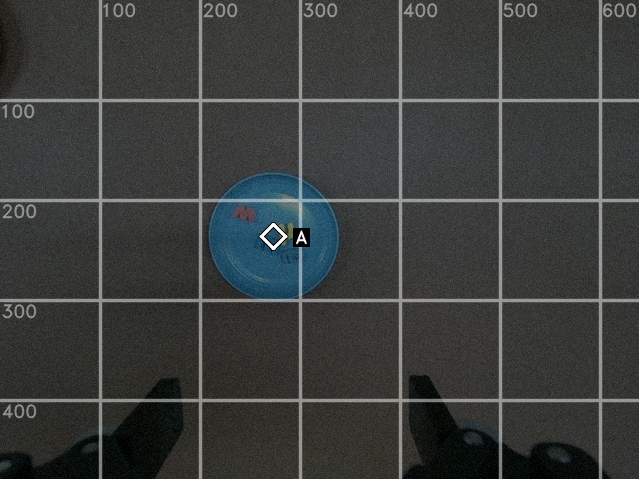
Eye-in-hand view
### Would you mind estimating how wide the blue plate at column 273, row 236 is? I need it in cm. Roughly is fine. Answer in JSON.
{"estimate_cm": 20}

